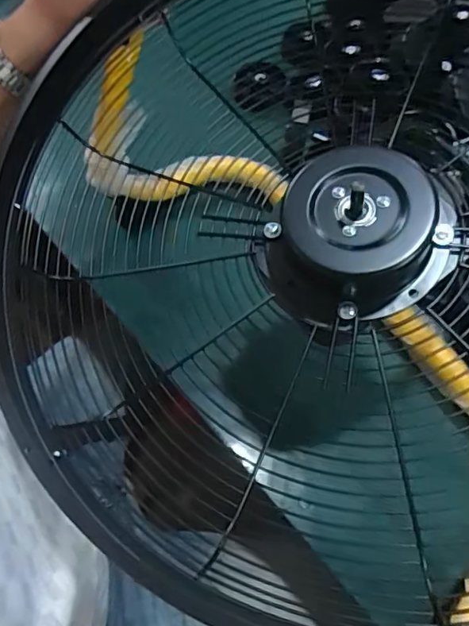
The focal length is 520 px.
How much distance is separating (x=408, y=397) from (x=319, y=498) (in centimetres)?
11.7

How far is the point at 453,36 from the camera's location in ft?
2.19

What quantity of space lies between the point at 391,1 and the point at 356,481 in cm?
60.8

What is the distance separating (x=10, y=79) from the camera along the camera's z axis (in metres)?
0.38

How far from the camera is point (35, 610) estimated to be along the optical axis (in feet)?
0.92

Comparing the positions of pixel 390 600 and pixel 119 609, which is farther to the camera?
pixel 119 609

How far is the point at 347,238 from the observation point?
0.30 m

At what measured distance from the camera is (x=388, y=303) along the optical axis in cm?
31.9

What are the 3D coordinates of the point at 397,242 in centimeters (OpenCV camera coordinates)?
(8.8, -3.8, 28.7)

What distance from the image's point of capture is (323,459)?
0.43 metres

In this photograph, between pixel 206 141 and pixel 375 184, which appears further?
pixel 206 141

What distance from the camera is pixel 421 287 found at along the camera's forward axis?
0.32 m

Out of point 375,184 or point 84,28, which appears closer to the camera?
point 375,184

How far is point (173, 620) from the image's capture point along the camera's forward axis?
48.8 centimetres

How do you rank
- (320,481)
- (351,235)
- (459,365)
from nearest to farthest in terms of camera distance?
(351,235)
(320,481)
(459,365)

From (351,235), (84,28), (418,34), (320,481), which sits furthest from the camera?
(418,34)

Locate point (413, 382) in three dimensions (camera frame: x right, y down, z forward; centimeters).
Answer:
(15.7, 6.1, 46.9)

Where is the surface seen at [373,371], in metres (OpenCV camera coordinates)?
(0.119, 0.050, 0.457)

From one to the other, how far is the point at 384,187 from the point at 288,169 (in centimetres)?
8.4

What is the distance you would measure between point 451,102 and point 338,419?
446 mm

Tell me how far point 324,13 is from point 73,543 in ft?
2.43

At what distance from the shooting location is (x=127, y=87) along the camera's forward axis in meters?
0.43

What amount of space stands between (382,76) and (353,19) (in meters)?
0.16
